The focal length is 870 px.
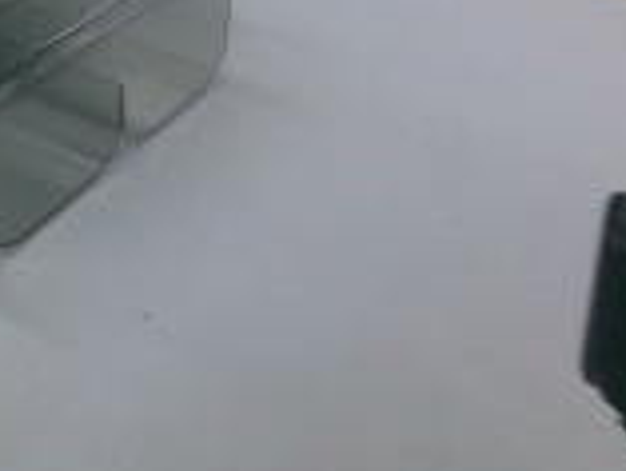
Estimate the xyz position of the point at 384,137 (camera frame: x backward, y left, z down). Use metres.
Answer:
(-0.273, -0.021, -0.030)

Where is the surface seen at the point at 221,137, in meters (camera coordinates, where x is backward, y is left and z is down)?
(-0.265, 0.029, -0.030)

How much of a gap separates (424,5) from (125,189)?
16.1 cm

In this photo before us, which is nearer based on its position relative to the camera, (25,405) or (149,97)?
(25,405)

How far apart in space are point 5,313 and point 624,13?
269 mm

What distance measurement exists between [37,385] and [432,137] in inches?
5.76

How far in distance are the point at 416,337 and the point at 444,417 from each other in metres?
0.022

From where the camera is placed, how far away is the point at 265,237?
9.12 inches

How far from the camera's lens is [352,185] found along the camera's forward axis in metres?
0.253

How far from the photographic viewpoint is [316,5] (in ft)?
1.112

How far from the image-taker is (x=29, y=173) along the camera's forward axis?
0.696ft

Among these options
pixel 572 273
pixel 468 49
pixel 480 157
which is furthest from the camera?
pixel 468 49

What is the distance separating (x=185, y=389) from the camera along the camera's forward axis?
0.191 metres

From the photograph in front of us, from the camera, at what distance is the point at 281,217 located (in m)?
0.239

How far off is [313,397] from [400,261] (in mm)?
51

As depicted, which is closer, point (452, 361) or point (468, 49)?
point (452, 361)

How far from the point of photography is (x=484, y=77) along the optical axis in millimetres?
308

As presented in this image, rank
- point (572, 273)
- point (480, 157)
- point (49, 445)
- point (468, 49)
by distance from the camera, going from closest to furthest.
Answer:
point (49, 445), point (572, 273), point (480, 157), point (468, 49)

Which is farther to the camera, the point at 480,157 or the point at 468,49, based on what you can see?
the point at 468,49

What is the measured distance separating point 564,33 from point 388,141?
0.346ft

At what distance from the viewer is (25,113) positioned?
204 mm

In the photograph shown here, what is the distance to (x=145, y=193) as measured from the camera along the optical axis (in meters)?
0.241

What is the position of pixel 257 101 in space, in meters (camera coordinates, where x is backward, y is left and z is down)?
(-0.283, 0.019, -0.044)
